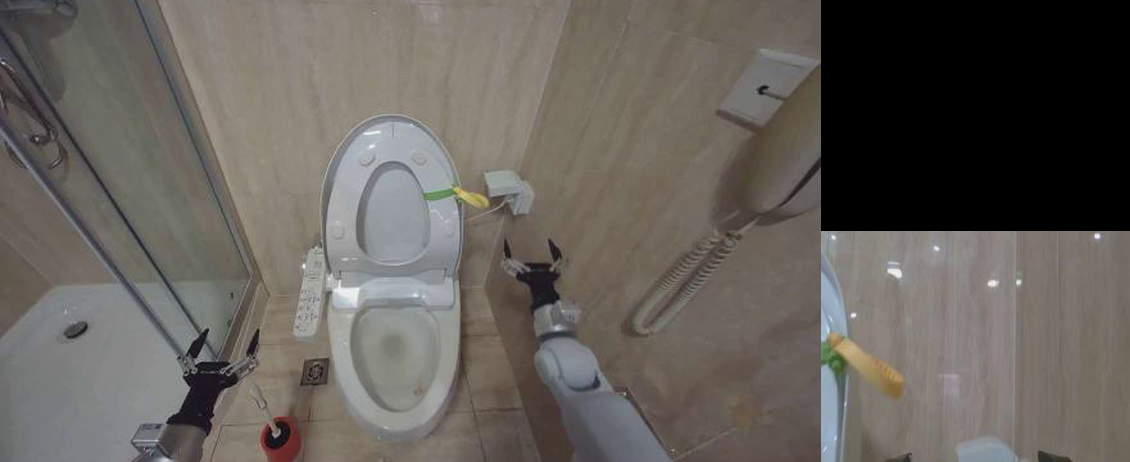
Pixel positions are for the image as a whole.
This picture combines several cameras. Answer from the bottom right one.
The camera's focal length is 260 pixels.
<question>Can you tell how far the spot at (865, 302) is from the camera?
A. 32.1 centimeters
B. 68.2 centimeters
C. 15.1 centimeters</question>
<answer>B.</answer>
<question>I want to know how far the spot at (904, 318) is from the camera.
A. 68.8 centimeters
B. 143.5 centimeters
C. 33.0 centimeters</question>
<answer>A.</answer>
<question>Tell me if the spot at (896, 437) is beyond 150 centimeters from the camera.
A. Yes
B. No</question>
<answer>B.</answer>
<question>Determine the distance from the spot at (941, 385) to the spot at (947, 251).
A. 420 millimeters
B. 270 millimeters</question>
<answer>B.</answer>
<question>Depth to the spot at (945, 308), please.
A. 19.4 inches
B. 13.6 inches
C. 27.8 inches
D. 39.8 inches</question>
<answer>C.</answer>
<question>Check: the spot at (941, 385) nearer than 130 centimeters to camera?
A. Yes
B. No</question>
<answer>A.</answer>
